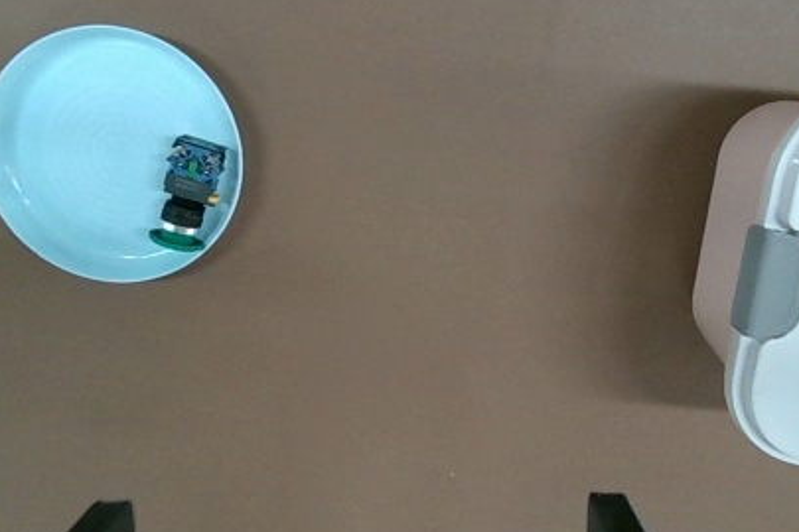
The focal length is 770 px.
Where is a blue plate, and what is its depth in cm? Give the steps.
Location: (54, 164)
Edge pixels: (110, 26), (110, 280)
Span in pixels = 280 - 26 = 254 px
Physical span ≈ 18.2 cm
Depth = focal length · physical span / span in pixels = 770 · 18.2 / 254 = 55.2 cm
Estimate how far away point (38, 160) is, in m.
0.55
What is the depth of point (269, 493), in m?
0.63
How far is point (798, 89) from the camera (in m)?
0.56
